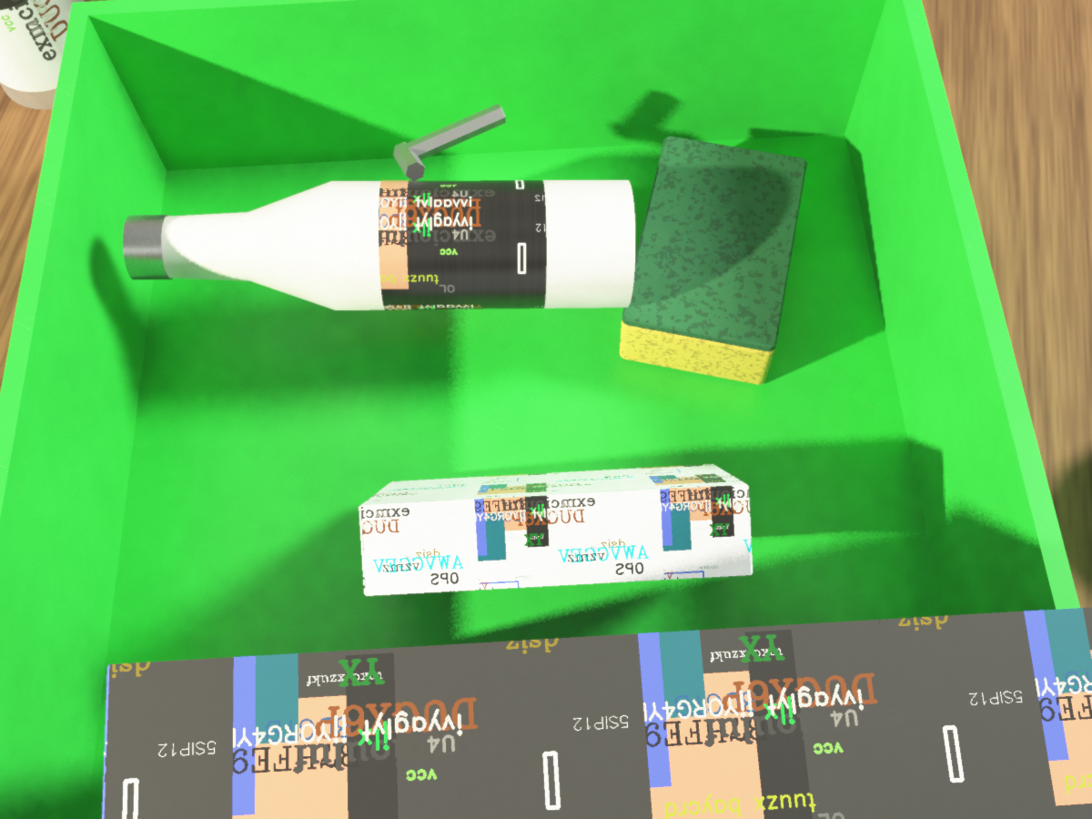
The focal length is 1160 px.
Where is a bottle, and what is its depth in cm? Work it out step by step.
Pixel: (410, 245)
Opposite edges: (123, 245), (634, 245)
Apparent size = 634 - 123 = 511 px
Actual size ≈ 23.1 cm
Depth = focal length * actual size / apparent size = 1160 * 23.1 / 511 = 52.4 cm
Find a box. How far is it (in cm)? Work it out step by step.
Pixel: (555, 530)
Opposite edges: (361, 539), (749, 518)
Apparent size = sqrt((749 - 361)^2 + (539 - 518)^2) = 389 px
Actual size ≈ 15.3 cm
Depth = focal length * actual size / apparent size = 1160 * 15.3 / 389 = 45.6 cm
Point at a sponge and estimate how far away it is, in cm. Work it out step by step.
Pixel: (713, 260)
Opposite edges: (692, 371), (730, 147)
Apparent size = sqrt((730 - 692)^2 + (371 - 147)^2) = 227 px
Actual size ≈ 12.0 cm
Depth = focal length * actual size / apparent size = 1160 * 12.0 / 227 = 61.3 cm
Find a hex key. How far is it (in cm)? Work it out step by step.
Pixel: (445, 139)
Opposite edges: (400, 166), (503, 114)
Apparent size = sqrt((503 - 400)^2 + (166 - 114)^2) = 115 px
Actual size ≈ 5.6 cm
Depth = focal length * actual size / apparent size = 1160 * 5.6 / 115 = 56.5 cm
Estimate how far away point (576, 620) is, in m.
0.532
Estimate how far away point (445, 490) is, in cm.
49.6
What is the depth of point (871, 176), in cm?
60.6
